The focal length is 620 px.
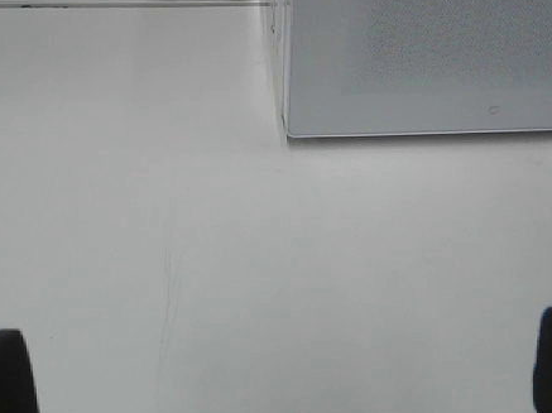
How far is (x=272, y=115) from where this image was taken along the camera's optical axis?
1.893ft

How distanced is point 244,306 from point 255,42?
325mm

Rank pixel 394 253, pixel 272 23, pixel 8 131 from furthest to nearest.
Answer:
pixel 272 23 > pixel 8 131 > pixel 394 253

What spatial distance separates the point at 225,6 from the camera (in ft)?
2.307

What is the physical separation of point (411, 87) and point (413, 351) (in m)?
0.210

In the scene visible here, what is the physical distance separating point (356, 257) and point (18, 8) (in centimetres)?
48.6

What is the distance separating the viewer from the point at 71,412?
0.388 metres

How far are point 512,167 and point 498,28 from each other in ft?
0.413

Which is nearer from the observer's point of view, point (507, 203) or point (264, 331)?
point (264, 331)

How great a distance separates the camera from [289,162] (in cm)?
53.6

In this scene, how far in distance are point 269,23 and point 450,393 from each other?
44.2 centimetres

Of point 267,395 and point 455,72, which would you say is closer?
point 267,395

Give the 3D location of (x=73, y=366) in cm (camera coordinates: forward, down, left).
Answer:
(40.9, 10.4, 13.1)

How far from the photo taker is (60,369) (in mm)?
408

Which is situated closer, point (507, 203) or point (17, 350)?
point (17, 350)

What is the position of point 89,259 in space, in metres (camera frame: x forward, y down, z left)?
(0.467, 0.039, 0.139)

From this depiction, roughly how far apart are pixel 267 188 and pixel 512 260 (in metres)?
0.199

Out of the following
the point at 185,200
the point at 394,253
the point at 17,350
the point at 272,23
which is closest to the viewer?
the point at 17,350

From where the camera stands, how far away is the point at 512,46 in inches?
18.66

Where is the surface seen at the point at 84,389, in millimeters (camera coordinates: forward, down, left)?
(399, 116, 121)

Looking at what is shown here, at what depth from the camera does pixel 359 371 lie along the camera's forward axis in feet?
1.332

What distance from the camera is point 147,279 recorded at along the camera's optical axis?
455 millimetres

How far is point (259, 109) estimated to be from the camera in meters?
0.584
